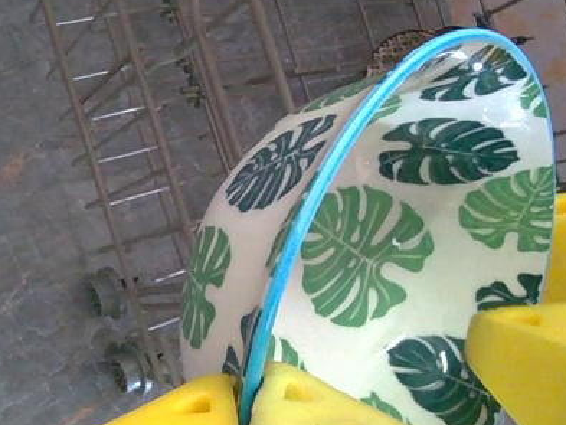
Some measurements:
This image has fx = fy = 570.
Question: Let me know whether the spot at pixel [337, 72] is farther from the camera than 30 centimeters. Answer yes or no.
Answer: Yes

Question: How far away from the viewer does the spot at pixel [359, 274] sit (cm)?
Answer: That's 17.4 centimeters.

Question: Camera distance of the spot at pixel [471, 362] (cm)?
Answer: Looks like 14.7 centimeters.

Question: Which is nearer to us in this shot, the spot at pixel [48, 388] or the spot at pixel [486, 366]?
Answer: the spot at pixel [486, 366]

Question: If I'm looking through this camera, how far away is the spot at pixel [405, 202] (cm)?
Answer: 17.1 centimeters from the camera.

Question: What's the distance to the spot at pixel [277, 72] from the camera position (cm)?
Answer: Roughly 20.9 centimeters from the viewpoint.

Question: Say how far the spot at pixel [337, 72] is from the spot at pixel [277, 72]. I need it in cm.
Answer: I'd say 38.2 centimeters.

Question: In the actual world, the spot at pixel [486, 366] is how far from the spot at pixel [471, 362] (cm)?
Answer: ~0.5 centimeters

